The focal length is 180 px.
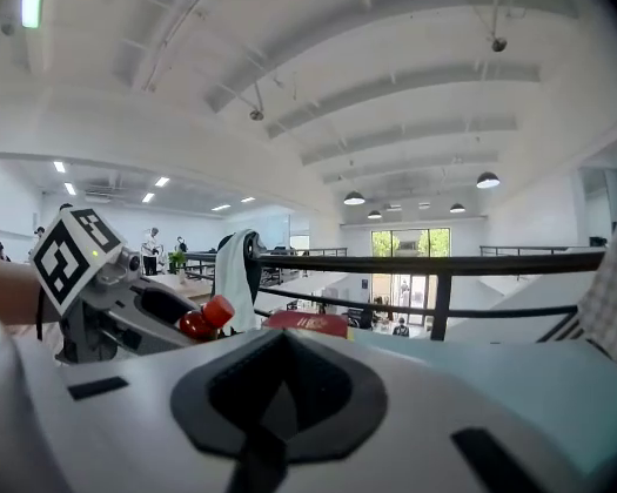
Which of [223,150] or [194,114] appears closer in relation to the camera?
[194,114]

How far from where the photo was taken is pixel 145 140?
1.729 metres

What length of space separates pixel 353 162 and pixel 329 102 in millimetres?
1898

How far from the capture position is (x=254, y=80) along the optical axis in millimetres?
1780

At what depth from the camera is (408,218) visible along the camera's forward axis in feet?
18.252

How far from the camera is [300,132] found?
3.379 meters

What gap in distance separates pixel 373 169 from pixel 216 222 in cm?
543.3

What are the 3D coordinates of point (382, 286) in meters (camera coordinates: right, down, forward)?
(2.916, 1.586, 6.716)

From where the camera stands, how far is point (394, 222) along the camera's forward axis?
5.797m

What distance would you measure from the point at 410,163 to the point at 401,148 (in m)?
0.661

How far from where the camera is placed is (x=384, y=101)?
2464 mm

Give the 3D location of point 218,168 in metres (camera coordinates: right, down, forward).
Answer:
(-1.583, -1.393, 2.761)

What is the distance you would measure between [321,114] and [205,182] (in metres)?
2.347

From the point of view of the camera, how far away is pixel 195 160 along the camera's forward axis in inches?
95.23

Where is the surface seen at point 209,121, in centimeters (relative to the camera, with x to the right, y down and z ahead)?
(-163.9, -214.4, 238.0)

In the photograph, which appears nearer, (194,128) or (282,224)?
(194,128)

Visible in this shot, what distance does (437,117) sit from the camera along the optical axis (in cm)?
264.1

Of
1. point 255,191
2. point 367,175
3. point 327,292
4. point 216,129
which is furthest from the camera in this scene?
point 327,292

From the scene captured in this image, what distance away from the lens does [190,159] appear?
235.0 cm

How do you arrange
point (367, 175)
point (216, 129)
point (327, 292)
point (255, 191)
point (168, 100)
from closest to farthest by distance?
1. point (168, 100)
2. point (216, 129)
3. point (255, 191)
4. point (367, 175)
5. point (327, 292)

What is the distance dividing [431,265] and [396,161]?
4.704 m

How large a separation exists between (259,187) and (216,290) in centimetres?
318.7

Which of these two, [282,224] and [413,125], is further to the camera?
[282,224]
